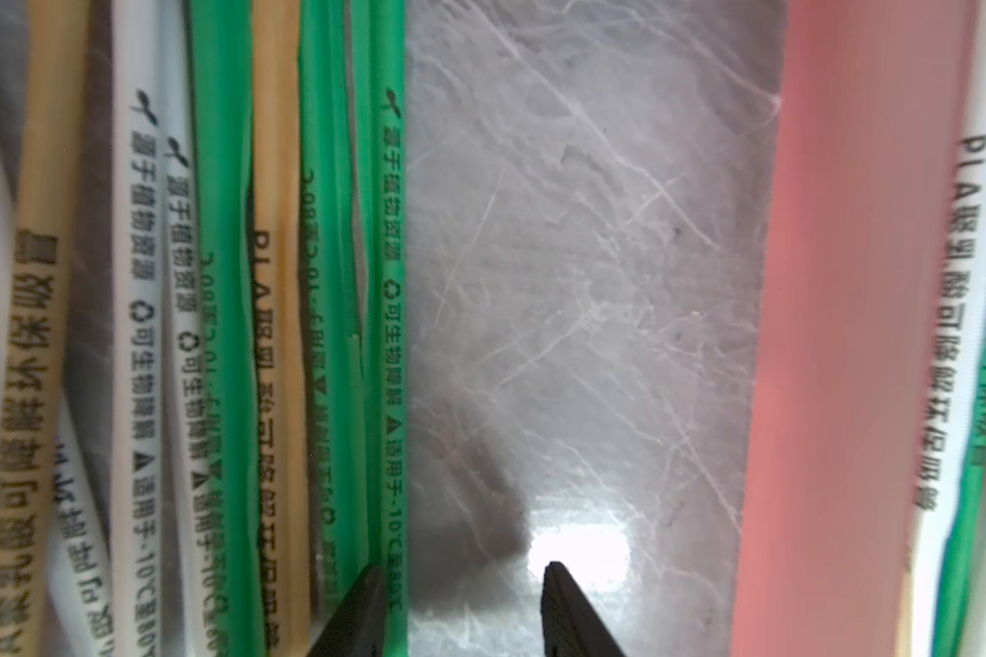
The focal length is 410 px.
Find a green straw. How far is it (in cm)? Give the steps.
Pixel: (328, 234)
Opposite edges: (308, 306), (357, 304)
Apparent size = √((357 − 308)² + (306 − 304)²) = 49 px
Physical size ≈ 1.1 cm
Depth = focal length × physical size ÷ apparent size = 410 × 1.1 ÷ 49 = 9.2 cm
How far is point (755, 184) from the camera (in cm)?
10.3
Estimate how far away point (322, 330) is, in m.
0.092
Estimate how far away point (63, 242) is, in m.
0.082
